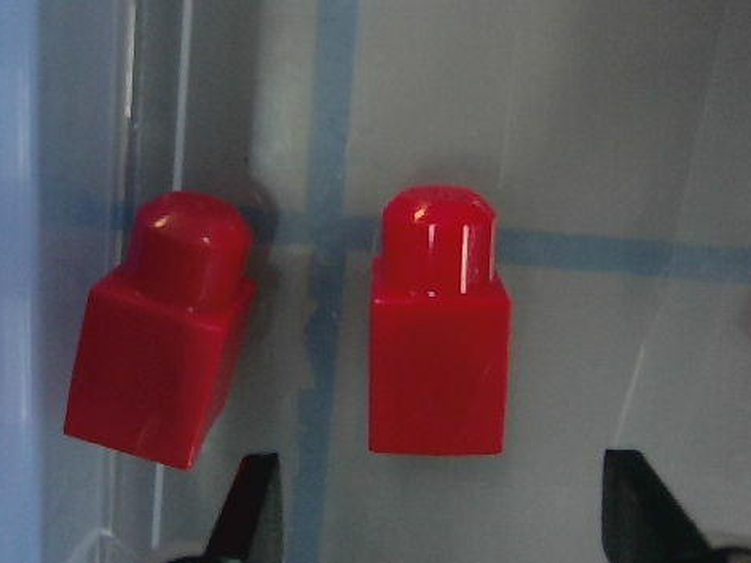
[INFO] sideways alignment to the red block located at (166, 316) (mm; count left as positive): 59
